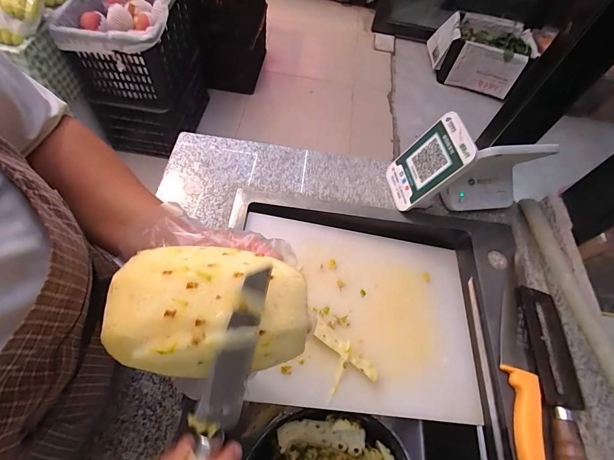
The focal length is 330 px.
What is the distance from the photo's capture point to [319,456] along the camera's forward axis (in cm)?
46.8

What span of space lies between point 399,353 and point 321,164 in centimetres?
33.9

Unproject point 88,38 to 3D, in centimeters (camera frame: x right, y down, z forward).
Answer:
(-76.3, -66.9, 114.0)

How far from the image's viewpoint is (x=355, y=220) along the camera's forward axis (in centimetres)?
54.7

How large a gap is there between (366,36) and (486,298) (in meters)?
2.100

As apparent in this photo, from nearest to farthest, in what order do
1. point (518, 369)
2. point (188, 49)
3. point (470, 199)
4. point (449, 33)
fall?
point (518, 369)
point (470, 199)
point (188, 49)
point (449, 33)

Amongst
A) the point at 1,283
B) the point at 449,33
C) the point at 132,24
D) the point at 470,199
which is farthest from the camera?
the point at 449,33

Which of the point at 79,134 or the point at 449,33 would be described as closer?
the point at 79,134

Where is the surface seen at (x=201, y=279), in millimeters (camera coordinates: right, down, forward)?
(-70, 33, 216)

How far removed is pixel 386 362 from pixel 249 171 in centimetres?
37.8

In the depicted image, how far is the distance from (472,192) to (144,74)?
125.9 cm

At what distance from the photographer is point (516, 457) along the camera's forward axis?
380 mm

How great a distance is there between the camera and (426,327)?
509 mm

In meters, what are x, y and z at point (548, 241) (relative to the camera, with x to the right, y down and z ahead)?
(0.342, 0.016, 0.462)

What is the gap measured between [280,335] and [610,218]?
51.1cm

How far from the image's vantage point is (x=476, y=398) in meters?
0.470

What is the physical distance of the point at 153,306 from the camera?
20.7 centimetres

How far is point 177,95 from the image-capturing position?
65.35 inches

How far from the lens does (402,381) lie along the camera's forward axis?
0.454 m

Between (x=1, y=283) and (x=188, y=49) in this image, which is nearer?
(x=1, y=283)

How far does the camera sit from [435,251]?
0.575 m

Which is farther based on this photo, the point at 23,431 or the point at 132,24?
the point at 132,24

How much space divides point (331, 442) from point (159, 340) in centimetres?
41.5
